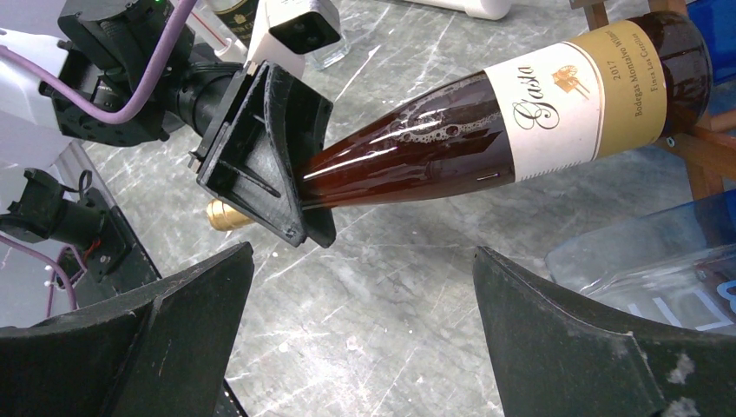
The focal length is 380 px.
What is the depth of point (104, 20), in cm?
23.9
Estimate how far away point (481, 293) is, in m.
0.136
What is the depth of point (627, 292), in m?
0.284
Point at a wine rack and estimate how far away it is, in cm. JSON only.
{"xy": [704, 147], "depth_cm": 21.2}
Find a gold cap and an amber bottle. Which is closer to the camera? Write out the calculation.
Gold cap: at (226, 217), depth ≈ 28.1 cm
Amber bottle: at (578, 102), depth ≈ 19.7 cm
Depths: 19.7 < 28.1
Closer to the camera: amber bottle
